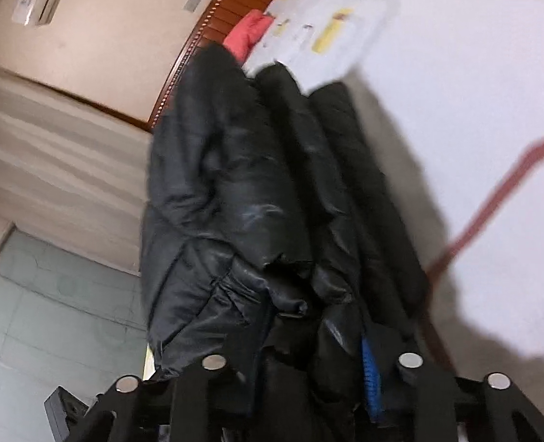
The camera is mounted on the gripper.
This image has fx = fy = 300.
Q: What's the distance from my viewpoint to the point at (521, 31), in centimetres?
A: 8.6 centimetres
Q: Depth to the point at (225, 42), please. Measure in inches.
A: 50.7 inches
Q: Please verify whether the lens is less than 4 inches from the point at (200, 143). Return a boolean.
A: false
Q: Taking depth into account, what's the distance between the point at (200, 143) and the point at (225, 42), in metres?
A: 1.436 metres
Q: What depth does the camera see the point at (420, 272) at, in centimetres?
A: 11.2 centimetres
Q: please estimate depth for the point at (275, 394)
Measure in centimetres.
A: 7.8 centimetres
